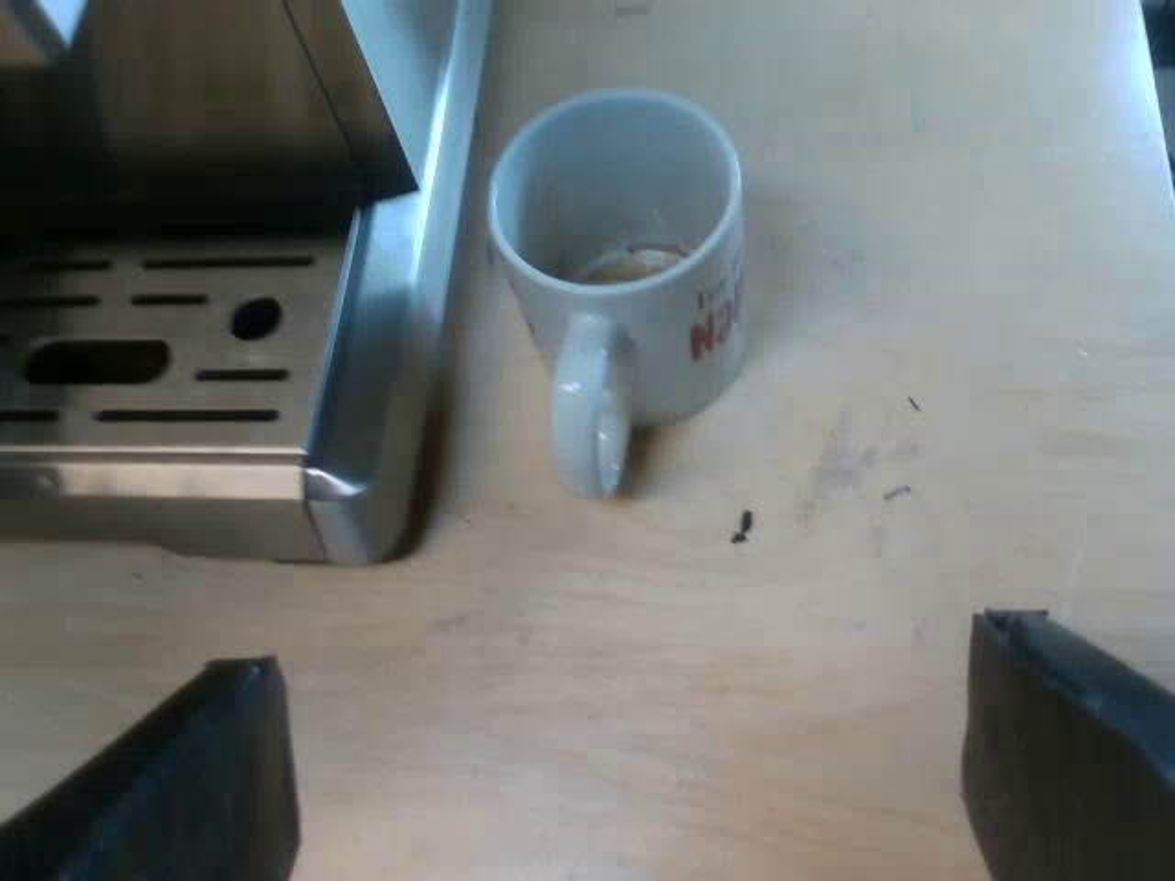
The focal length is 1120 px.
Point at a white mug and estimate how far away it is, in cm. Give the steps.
Position in the image: (617, 188)
Edge pixels: (585, 94), (677, 417)
Apparent span = √((677 - 585)² + (417 - 94)²) = 336 px
Actual span ≈ 11.8 cm
Distance from the camera = focal length · actual span / apparent span = 1120 · 11.8 / 336 = 39.3 cm
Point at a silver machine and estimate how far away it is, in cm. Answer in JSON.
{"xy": [234, 173], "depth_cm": 41.8}
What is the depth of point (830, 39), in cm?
49.7
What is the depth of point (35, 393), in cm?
39.6
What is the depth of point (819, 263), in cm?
44.7
